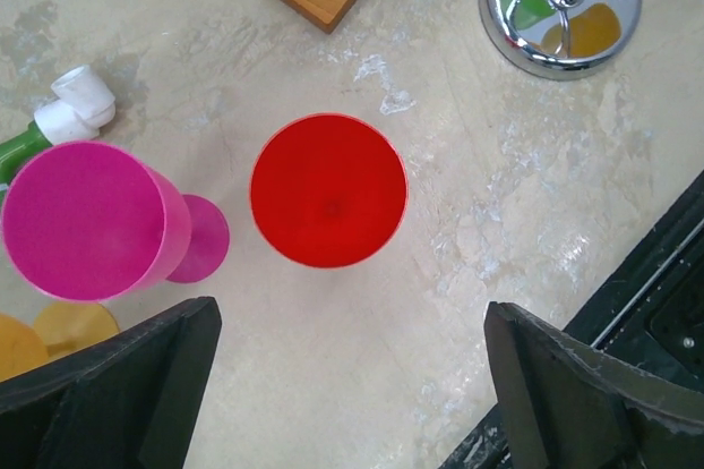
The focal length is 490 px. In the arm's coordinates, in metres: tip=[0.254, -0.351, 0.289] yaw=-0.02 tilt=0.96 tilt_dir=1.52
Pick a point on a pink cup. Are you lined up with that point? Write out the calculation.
Pink cup: at (106, 235)
Going straight down, the gripper lands at: (350, 296)
Gap right in the picture ≈ -0.162 m
Gap up in the picture ≈ 0.041 m
Picture right, in the arm's axes = (cos(yaw), sin(yaw)) = (cos(-0.02), sin(-0.02)) = (1.000, -0.020)
Picture up, in the arm's axes = (-sin(yaw), cos(yaw)) = (0.020, 1.000)
Move = gap right · picture right + gap up · picture up = -0.162 · (1.000, -0.020) + 0.041 · (0.020, 1.000) = (-0.161, 0.044) m
Goal = tip + move = (0.254, -0.351) + (-0.161, 0.044) = (0.093, -0.307) m
Length of the move = √((-0.161)² + 0.044²) = 0.167 m
Lined up (within 0.02 m)? 0.167 ≥ 0.02, so no
